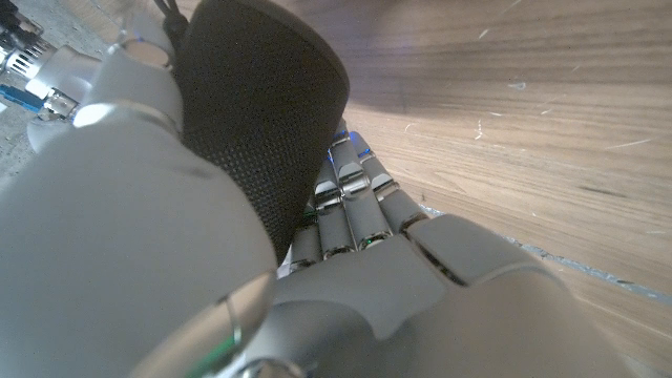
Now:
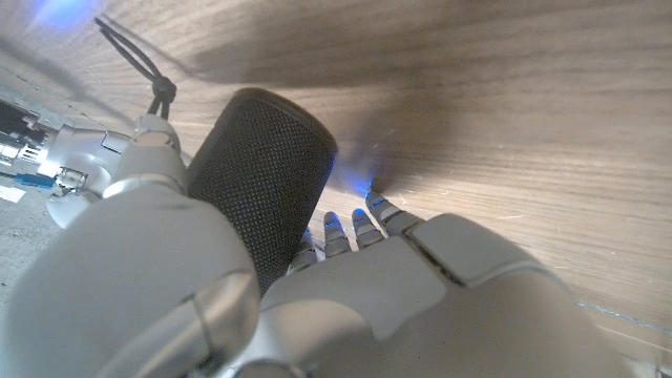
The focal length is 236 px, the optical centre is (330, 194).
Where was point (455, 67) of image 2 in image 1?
out of view
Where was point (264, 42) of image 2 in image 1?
out of view
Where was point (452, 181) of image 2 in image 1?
[569, 85]
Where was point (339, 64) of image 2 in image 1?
out of view
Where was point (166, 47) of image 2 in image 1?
out of view
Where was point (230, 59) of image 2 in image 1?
out of view
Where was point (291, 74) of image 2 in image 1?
out of view
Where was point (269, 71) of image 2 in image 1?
out of view
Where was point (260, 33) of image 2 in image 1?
out of view
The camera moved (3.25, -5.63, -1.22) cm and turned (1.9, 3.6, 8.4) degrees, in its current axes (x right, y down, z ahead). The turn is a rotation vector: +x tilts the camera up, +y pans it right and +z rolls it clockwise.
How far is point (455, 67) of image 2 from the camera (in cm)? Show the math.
Match in image 1: out of view, so can't triangulate
Depth by eye ≈ 8.0 cm
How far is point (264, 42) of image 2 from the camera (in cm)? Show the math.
Match in image 1: out of view, so can't triangulate
Depth by eye ≈ 10.4 cm
